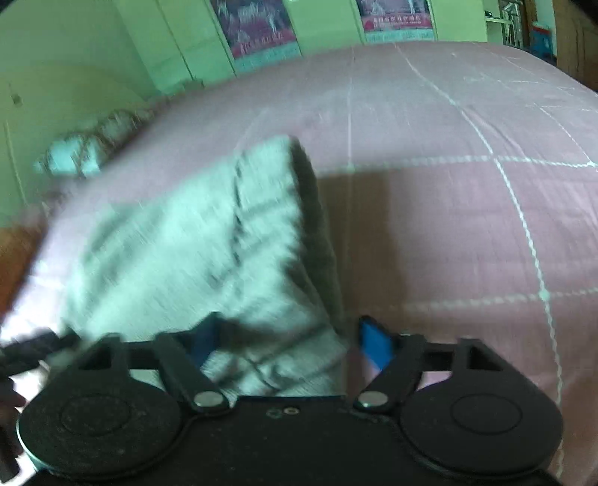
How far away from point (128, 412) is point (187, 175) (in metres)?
0.389

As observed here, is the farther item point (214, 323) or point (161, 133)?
point (161, 133)

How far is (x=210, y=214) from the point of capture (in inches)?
8.32

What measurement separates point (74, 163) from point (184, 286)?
0.831 metres

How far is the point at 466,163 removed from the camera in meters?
0.233

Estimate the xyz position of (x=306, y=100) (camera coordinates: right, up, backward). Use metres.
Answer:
(0.025, 0.286, -0.462)

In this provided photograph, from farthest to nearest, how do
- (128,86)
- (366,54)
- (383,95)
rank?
(128,86) → (366,54) → (383,95)

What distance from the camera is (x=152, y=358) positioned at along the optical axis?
3.17 inches

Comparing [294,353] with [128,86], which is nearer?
[294,353]

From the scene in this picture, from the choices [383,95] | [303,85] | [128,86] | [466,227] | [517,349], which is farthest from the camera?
[128,86]

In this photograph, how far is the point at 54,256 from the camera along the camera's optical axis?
0.404m

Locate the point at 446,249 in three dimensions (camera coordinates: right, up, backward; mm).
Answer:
(113, 3, -183)

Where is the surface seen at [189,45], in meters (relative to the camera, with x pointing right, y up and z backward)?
(-0.616, 1.238, -1.222)

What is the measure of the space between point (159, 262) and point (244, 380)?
14.1 cm

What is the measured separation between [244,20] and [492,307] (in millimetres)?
1669

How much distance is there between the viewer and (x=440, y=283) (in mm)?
168

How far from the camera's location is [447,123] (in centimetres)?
29.1

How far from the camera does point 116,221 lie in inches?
11.13

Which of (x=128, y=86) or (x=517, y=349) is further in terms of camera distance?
(x=128, y=86)

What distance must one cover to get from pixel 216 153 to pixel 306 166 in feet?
0.806

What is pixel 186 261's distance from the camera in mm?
199

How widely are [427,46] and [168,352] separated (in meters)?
1.044

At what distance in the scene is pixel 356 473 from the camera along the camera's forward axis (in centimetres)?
3.8
